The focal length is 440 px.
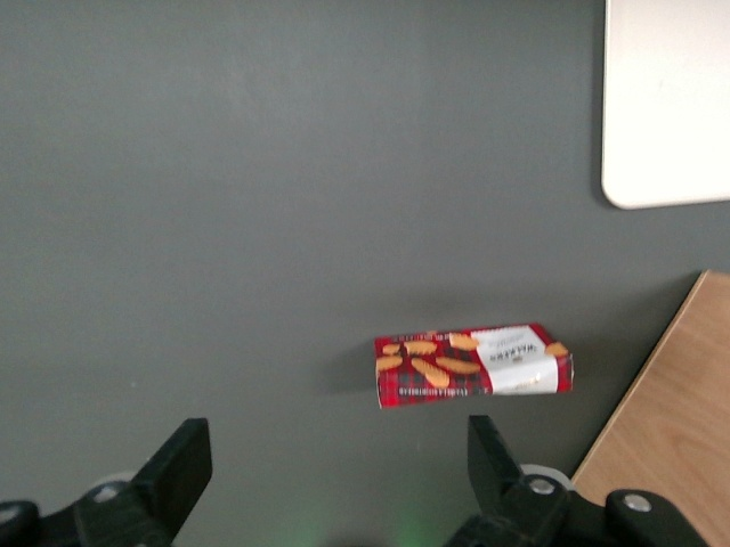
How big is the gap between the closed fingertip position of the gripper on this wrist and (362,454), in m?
0.483

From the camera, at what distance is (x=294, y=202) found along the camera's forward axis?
1.736 feet

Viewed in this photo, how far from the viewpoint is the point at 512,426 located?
59.8 centimetres

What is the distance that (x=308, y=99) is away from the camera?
502 mm

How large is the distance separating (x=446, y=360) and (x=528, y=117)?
0.967ft

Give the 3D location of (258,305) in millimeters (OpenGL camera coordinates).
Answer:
(-139, -34, -560)

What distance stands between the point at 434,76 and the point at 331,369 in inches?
14.84

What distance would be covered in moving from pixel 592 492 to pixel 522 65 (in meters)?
0.526

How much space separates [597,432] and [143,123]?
2.289 ft

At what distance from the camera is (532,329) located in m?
0.540

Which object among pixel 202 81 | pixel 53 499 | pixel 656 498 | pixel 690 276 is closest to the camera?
pixel 656 498

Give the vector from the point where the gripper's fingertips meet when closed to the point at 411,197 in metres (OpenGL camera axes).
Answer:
(0.063, 0.150, -0.364)

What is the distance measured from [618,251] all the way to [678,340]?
0.423 ft

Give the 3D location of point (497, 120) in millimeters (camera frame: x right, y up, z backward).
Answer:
(149, 183, -506)

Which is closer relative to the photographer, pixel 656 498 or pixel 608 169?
pixel 656 498

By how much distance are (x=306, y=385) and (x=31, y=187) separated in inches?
16.17

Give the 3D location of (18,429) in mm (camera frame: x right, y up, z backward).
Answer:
(-476, -204, -600)

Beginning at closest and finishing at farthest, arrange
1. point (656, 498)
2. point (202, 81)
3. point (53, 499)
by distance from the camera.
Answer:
point (656, 498) → point (202, 81) → point (53, 499)

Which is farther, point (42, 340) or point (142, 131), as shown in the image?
point (42, 340)

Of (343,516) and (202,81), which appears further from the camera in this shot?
(343,516)

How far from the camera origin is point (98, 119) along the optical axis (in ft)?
1.663

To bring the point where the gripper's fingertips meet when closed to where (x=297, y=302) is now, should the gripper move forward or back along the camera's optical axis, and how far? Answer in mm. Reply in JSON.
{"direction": "forward", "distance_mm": 395}

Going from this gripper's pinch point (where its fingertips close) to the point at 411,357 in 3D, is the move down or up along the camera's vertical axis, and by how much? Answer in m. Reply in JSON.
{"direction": "down", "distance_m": 0.037}

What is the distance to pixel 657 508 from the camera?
0.302 ft

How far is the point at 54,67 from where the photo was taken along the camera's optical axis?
0.494 m

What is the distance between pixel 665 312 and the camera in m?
0.559

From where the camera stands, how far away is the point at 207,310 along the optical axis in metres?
0.561
